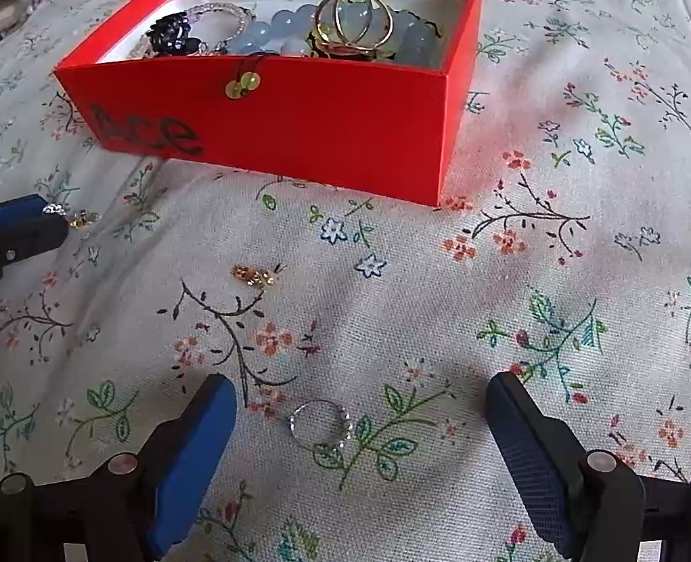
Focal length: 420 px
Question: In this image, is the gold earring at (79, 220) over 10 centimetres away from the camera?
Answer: Yes

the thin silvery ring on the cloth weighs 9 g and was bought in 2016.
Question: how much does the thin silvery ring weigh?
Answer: 9 g

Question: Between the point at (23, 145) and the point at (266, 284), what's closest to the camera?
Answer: The point at (266, 284)

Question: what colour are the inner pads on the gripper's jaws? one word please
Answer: blue

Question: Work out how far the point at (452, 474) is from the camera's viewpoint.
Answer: 10.3 centimetres

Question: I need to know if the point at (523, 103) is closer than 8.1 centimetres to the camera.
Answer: No

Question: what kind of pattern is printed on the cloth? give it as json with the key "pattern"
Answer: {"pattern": "floral"}

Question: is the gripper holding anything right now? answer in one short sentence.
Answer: no, its jaws are open and not holding anything.

